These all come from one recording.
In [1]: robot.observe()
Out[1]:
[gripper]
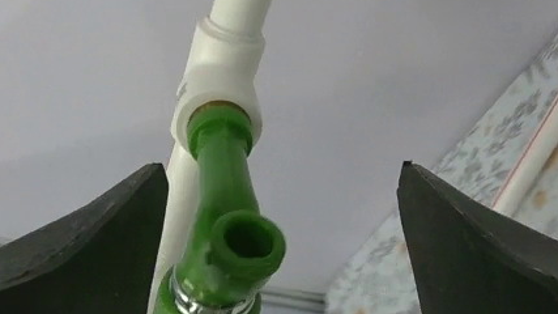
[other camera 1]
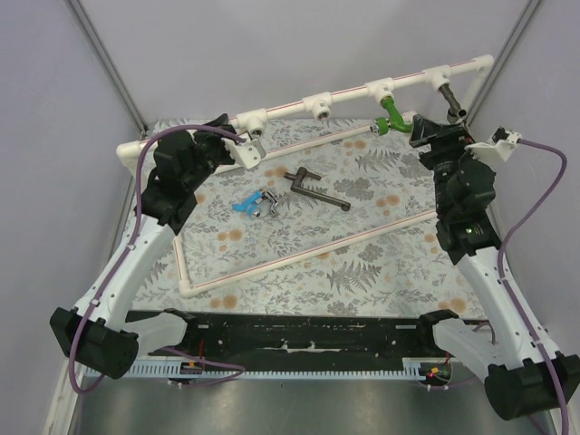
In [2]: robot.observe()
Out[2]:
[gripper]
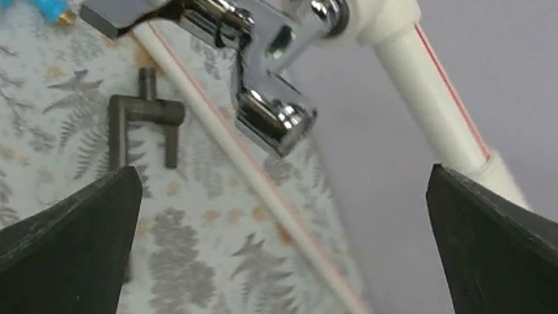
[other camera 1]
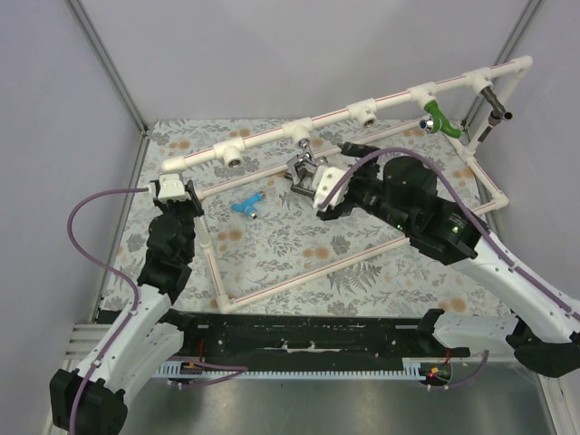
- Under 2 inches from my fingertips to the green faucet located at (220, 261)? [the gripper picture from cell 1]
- yes
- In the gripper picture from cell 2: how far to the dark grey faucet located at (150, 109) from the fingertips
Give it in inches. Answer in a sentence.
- From the end effector fingertips to the dark grey faucet located at (150, 109) it is 17.3 inches.
